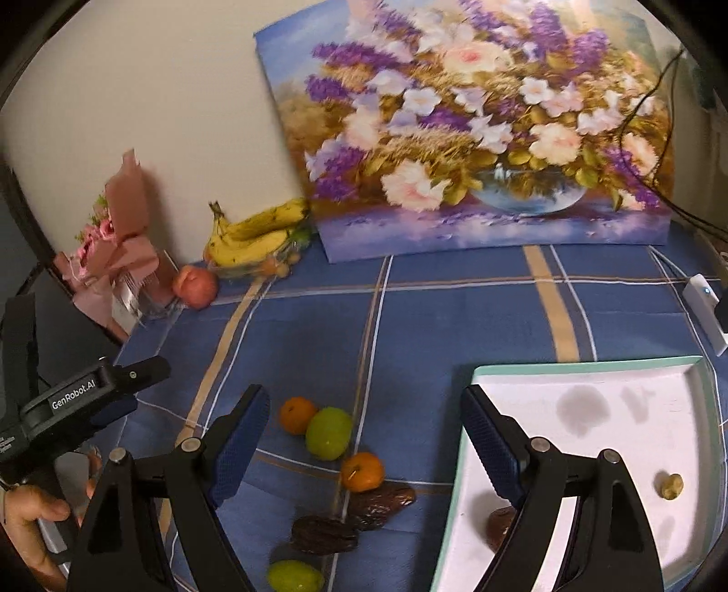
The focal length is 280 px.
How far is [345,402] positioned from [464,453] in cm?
12.6

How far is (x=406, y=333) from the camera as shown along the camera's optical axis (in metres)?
0.30

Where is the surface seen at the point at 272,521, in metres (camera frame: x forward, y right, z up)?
(0.197, -0.084, -0.195)

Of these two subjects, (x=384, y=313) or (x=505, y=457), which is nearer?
(x=505, y=457)

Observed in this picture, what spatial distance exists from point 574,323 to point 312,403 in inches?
11.32

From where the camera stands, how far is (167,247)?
1.888ft

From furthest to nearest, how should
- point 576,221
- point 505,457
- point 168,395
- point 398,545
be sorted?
point 168,395
point 576,221
point 398,545
point 505,457

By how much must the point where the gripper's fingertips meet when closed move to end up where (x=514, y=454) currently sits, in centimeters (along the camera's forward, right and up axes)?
(-6.4, 4.3, -0.5)

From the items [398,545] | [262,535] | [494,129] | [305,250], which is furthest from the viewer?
[305,250]

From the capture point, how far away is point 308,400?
257 mm

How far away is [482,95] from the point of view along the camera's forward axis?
22.8cm

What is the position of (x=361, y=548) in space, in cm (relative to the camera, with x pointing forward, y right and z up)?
(16.7, -0.1, -19.1)

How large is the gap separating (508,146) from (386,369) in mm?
299

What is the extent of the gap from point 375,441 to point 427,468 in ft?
0.18

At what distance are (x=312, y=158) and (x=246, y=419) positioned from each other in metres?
0.34

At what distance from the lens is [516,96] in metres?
0.21

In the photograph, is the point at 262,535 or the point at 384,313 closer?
the point at 262,535

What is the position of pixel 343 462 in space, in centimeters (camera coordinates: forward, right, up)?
(20.6, -1.6, -12.4)

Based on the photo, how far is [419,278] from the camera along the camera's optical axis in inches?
13.63

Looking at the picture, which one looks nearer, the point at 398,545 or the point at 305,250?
the point at 398,545

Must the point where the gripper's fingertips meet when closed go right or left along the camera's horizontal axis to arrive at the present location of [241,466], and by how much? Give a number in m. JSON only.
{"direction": "left", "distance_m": 0.042}

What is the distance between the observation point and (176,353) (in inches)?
15.83

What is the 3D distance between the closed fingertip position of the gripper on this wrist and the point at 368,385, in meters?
0.14

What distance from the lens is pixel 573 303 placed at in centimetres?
24.5

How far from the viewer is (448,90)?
0.24m

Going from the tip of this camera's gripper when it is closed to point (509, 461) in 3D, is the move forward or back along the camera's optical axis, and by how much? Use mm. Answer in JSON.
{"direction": "back", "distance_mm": 64}

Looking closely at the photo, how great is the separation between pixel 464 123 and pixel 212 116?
15.98 inches
